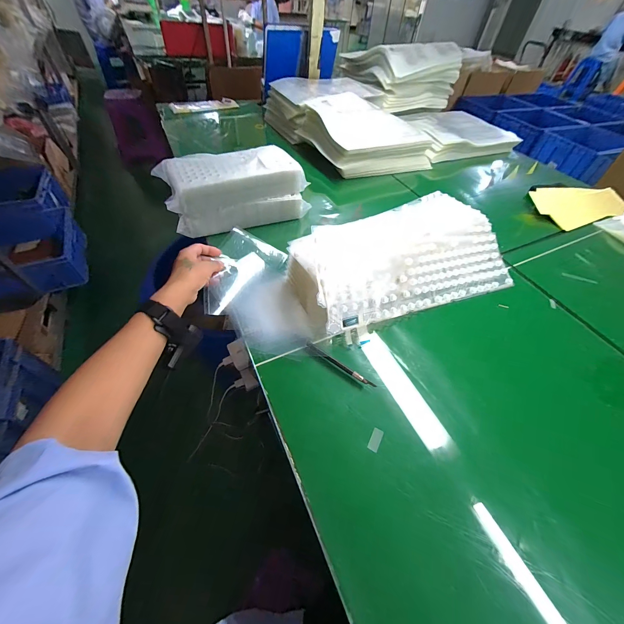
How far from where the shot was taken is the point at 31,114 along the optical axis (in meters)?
1.739

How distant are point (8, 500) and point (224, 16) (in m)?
2.206

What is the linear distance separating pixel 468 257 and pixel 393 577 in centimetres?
52.7

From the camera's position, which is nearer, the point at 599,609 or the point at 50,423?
the point at 50,423

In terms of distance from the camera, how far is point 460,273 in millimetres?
534

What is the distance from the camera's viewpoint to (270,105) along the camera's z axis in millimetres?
971

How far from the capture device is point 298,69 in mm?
1068

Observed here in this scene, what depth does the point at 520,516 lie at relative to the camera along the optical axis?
1094mm

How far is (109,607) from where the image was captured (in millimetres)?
177

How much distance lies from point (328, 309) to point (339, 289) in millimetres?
35

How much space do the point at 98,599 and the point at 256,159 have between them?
622mm

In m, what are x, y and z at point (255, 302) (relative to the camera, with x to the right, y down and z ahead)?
(-0.099, -0.017, 0.463)

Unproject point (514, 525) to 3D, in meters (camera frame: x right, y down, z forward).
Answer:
(0.850, 0.896, 1.117)

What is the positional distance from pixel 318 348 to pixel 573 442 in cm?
110.5

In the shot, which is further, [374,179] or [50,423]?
[374,179]

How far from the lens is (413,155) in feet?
2.765

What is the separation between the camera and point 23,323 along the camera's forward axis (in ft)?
3.630

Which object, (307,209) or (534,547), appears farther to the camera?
(534,547)

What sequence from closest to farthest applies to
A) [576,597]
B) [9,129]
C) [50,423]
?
1. [50,423]
2. [576,597]
3. [9,129]

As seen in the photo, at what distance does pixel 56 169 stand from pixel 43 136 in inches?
8.09

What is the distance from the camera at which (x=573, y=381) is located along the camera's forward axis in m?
0.881

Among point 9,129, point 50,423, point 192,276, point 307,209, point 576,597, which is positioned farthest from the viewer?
point 9,129

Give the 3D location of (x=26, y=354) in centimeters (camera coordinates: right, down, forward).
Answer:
(-100.2, 15.1, 93.5)
